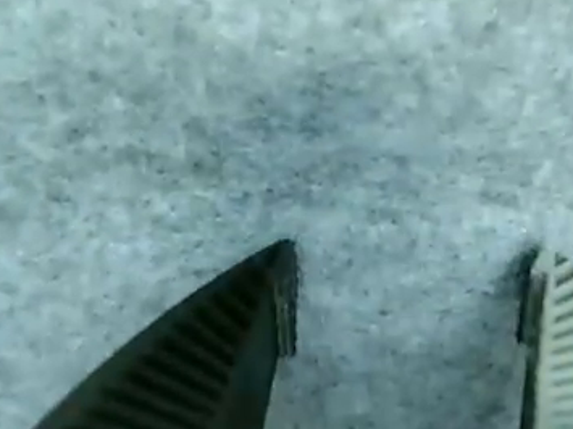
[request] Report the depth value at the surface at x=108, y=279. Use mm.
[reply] 152 mm
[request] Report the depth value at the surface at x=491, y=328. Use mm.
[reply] 146 mm
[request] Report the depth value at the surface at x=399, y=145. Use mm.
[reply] 133 mm
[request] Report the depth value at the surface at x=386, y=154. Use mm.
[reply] 134 mm
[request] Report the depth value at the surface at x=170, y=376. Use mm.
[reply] 99 mm
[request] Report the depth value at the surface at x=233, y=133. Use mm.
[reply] 137 mm
